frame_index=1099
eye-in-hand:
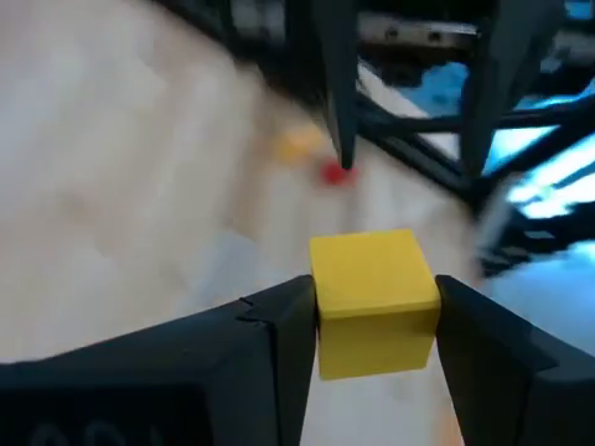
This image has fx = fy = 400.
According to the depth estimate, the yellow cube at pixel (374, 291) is 3.7 in from the camera.
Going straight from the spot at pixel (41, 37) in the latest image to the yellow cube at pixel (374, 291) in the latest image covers 16.8 in.
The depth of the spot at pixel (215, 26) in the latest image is 20.2 in.
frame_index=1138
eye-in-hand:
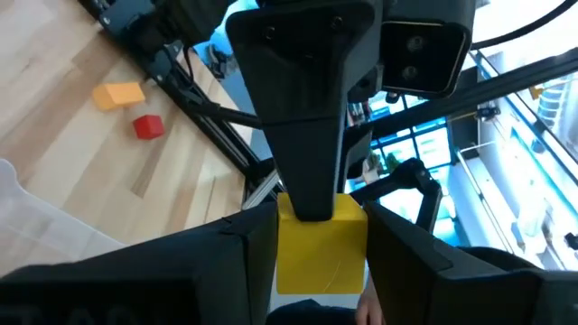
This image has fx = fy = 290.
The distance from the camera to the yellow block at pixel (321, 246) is 3.9 in.
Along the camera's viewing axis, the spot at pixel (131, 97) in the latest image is 16.8 in out.
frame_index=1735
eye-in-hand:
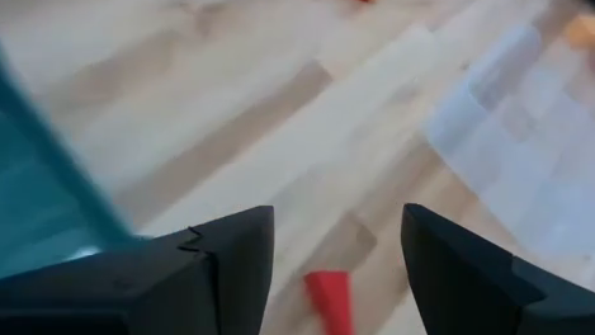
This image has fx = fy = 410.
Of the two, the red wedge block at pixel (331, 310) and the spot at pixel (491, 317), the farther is the red wedge block at pixel (331, 310).
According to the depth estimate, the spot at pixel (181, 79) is 13.4 in from the camera.
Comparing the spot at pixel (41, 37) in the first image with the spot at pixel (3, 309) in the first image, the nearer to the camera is the spot at pixel (3, 309) in the first image.
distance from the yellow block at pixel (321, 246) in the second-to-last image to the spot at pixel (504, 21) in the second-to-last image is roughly 172.7 in
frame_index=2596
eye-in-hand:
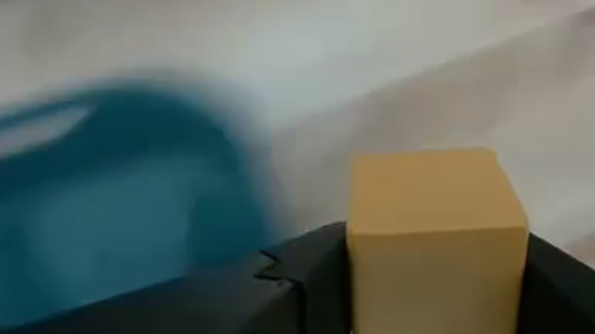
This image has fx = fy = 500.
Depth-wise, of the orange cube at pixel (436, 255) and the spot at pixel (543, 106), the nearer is the orange cube at pixel (436, 255).
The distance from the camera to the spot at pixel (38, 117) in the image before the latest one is 9.7 in.
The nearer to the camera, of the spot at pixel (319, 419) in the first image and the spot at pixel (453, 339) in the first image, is the spot at pixel (453, 339) in the first image.
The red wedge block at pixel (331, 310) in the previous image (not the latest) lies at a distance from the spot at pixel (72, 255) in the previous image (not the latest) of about 6.9 in.
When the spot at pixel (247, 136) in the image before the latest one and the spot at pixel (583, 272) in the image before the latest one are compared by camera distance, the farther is the spot at pixel (583, 272) in the image before the latest one.
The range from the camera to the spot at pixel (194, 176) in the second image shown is 21.6 in.
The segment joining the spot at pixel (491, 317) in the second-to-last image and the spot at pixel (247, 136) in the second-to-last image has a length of 11.4 in.
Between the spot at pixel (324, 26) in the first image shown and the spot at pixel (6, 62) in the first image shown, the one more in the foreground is the spot at pixel (324, 26) in the first image shown.
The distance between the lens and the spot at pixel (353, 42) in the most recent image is 8.9 in.
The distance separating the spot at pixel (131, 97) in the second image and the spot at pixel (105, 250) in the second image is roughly 8.6 in.
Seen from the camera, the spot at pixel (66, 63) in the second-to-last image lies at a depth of 12.3 in.
